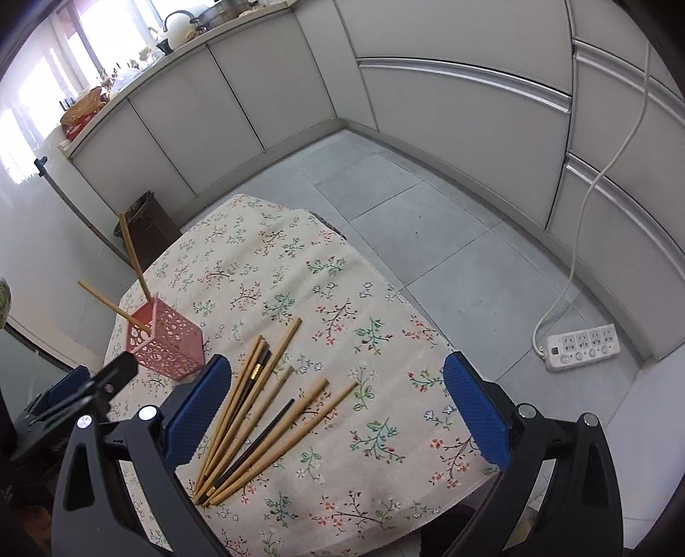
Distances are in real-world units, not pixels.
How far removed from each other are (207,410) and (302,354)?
20.9 cm

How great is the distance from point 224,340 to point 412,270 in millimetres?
463

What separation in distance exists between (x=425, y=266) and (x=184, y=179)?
1.126m

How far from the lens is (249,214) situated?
491mm

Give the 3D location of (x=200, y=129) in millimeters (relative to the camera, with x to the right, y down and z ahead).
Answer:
(-614, -686, 910)

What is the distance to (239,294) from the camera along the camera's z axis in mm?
381

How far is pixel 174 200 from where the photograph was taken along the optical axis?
3.523 feet

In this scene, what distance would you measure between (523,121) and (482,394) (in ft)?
1.770

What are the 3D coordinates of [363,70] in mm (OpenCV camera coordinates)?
(89, -732, 687)

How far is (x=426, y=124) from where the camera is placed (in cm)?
64.2

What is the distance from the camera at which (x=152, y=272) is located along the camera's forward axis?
506 millimetres

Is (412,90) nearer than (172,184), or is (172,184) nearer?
(412,90)

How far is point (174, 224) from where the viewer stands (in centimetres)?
104.0

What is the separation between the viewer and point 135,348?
0.817 ft

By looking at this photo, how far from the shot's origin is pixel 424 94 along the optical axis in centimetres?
55.1

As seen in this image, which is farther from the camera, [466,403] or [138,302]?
[138,302]

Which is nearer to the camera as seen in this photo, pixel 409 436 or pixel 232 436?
pixel 409 436

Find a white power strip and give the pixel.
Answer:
[582,347]
